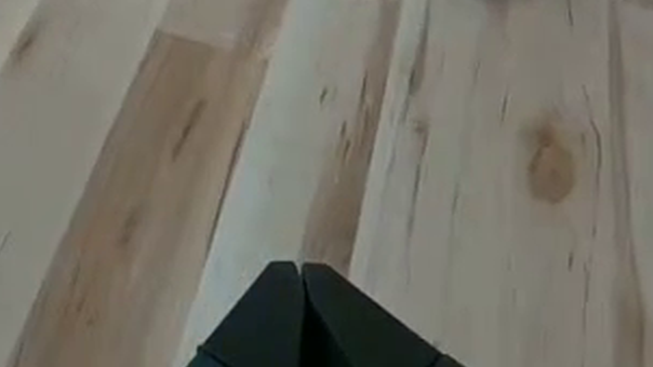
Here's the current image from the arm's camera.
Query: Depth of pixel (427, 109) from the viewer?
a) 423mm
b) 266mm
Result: b
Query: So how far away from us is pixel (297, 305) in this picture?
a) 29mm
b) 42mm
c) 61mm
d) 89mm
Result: d
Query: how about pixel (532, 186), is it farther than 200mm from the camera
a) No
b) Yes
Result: b
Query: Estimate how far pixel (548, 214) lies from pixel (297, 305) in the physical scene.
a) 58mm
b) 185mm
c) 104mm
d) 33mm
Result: b
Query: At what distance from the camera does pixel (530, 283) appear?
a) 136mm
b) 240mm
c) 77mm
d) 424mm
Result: b
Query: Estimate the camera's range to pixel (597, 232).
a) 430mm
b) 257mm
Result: b
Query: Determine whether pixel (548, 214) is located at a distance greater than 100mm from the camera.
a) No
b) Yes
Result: b
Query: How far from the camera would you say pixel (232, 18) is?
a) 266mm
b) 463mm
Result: a
